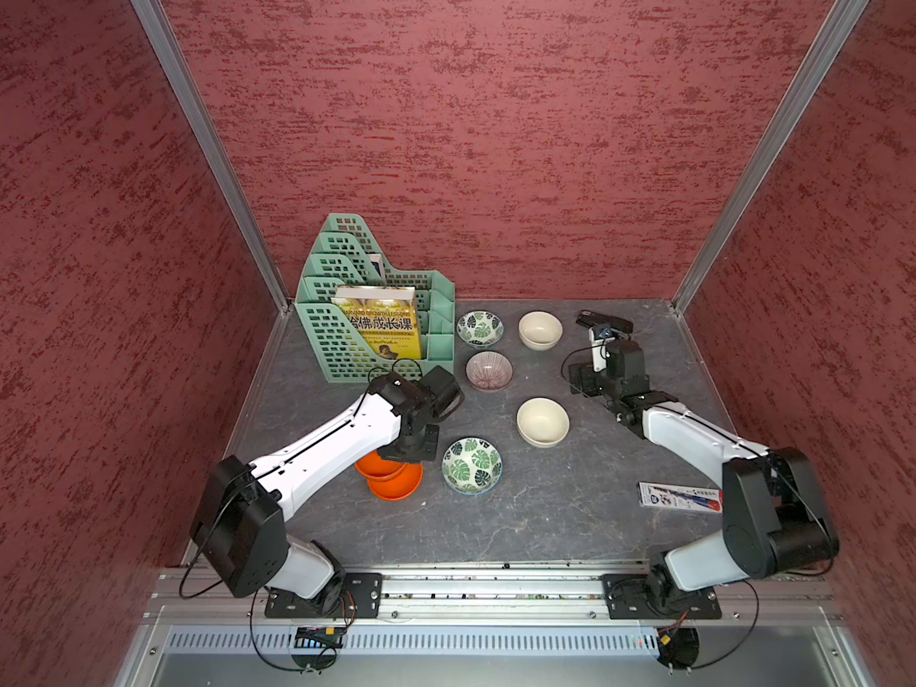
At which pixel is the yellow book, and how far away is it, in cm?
(387, 318), 89.4 cm
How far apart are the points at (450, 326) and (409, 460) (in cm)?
46.9
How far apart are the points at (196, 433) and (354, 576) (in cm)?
44.4
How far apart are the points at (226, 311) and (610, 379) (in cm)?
87.0
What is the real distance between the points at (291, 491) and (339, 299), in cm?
49.2
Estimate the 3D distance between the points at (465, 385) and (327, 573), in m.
0.520
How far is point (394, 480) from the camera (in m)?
0.791
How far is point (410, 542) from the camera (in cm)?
81.5
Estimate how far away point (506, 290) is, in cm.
125.5
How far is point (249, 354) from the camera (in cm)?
109.4
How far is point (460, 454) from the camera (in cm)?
90.2
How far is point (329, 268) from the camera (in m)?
0.974
